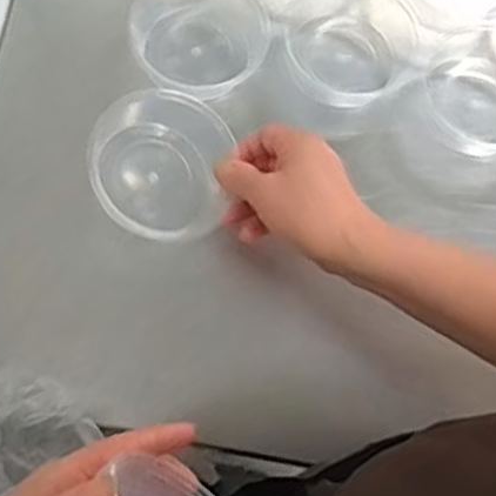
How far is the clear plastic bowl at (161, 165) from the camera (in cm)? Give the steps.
Edge pixels: (161, 88), (161, 243)
True size ≈ 10.8 cm
Apparent size = 243 - 88 = 155 px
Focal length ≈ 800 px
Depth = focal length * true size / apparent size = 800 * 10.8 / 155 = 55.7 cm
